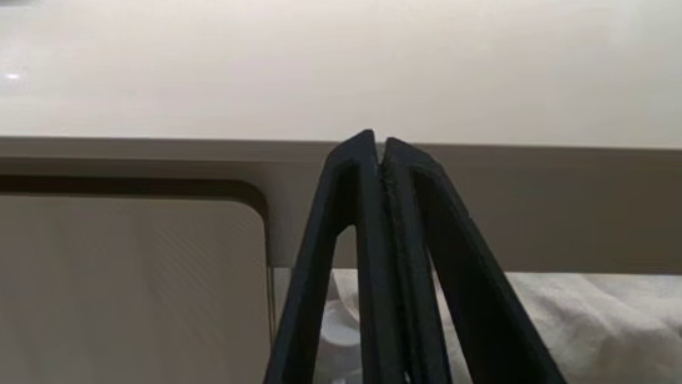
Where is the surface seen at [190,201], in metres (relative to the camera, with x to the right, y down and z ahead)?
(-0.079, 0.005, 0.418)

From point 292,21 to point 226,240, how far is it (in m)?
0.14

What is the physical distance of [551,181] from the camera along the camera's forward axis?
42.1 cm

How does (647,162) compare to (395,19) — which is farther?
(395,19)

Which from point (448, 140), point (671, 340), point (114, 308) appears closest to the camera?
point (448, 140)

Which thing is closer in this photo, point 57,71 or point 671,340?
point 57,71

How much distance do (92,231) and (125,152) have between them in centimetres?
5.8

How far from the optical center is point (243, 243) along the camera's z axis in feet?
1.44

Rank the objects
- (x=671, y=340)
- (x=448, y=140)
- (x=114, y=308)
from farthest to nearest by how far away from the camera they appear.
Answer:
(x=671, y=340), (x=114, y=308), (x=448, y=140)

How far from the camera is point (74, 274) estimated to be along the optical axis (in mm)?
461

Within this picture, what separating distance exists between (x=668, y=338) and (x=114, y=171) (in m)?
0.54

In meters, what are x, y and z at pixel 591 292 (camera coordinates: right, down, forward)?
(0.229, 0.092, 0.752)

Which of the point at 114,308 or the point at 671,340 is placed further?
the point at 671,340

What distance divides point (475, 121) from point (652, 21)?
15.8cm

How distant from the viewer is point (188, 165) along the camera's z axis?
0.41 metres

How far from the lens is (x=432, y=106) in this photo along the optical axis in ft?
1.41

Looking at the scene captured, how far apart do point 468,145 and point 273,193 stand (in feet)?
0.34

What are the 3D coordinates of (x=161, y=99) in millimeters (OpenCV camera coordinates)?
(-96, -49, 427)

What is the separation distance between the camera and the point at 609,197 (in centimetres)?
42.9

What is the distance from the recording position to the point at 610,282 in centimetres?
75.6

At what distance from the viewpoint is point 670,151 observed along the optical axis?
0.41 metres

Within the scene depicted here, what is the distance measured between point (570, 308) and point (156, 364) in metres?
0.40

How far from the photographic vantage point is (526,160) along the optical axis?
1.353ft
